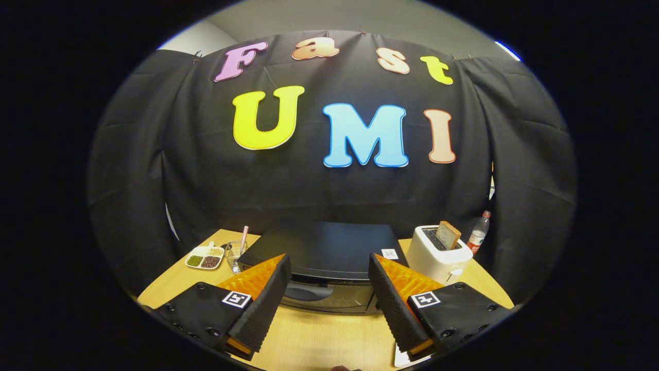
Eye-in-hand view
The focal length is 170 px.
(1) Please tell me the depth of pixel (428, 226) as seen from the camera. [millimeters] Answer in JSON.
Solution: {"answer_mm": 446}
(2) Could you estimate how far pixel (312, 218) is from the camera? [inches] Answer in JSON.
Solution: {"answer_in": 26.0}
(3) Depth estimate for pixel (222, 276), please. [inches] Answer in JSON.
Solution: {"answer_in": 14.2}
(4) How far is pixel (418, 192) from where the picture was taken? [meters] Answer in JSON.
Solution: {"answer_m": 0.657}
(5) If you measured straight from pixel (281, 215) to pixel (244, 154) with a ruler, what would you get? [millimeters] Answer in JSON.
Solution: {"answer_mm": 327}
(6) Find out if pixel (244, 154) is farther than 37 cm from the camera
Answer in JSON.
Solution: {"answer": true}
